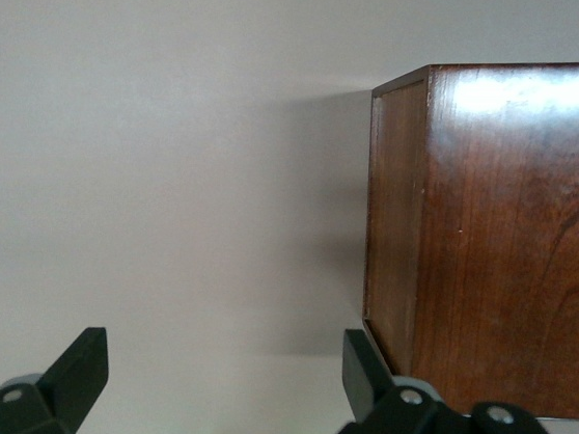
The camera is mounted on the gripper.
left-right and up-down from the gripper axis to the box at (495, 237) ... Right 240 millimetres, then up 8 millimetres
camera depth of the box at (495, 237) ... 374 millimetres
